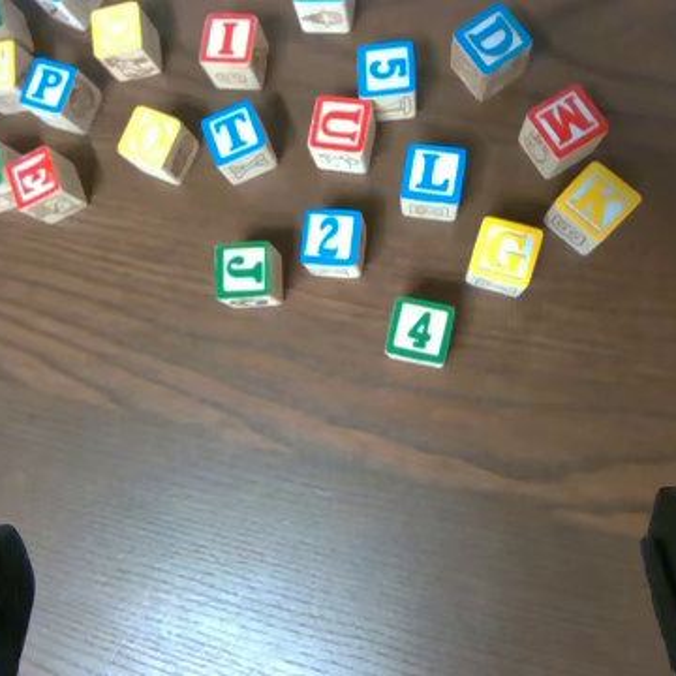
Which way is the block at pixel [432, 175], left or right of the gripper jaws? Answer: right
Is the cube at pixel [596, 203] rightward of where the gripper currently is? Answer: Yep
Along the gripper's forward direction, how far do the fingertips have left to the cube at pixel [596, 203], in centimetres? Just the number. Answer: 22.7
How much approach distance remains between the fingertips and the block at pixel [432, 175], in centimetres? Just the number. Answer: 24.8
